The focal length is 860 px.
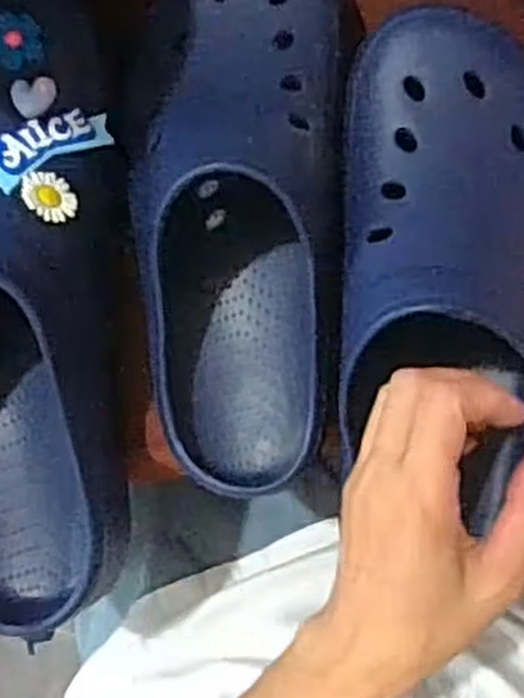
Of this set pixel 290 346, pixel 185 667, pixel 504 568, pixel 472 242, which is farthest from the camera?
pixel 185 667

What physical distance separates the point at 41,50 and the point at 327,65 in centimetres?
12.8

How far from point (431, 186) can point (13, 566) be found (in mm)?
271

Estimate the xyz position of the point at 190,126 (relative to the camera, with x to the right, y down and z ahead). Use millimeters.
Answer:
(-31, -98, 397)

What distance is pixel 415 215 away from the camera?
14.80 inches

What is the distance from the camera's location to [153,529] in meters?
0.564

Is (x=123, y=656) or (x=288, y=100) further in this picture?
(x=123, y=656)

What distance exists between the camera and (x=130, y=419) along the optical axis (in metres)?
0.446

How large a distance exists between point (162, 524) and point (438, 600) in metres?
0.284

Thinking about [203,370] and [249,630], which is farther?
[249,630]

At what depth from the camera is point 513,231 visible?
14.86 inches

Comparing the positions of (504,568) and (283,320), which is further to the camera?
(283,320)

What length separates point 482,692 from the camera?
0.429 m

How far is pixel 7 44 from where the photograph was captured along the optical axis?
1.330ft

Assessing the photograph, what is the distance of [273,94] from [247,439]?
0.528 feet

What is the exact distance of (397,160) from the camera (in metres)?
0.383

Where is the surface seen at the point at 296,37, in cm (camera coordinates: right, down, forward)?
(1.6, -13.8, 40.0)

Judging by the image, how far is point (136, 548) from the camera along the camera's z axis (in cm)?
55.7

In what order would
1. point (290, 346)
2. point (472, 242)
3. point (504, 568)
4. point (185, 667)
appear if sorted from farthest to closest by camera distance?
1. point (185, 667)
2. point (290, 346)
3. point (472, 242)
4. point (504, 568)

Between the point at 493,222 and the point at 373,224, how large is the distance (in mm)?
52

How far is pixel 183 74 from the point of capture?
0.404 metres

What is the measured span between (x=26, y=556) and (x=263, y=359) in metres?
0.154

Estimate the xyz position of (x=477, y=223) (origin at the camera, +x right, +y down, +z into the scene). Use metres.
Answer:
(0.093, -0.054, 0.374)
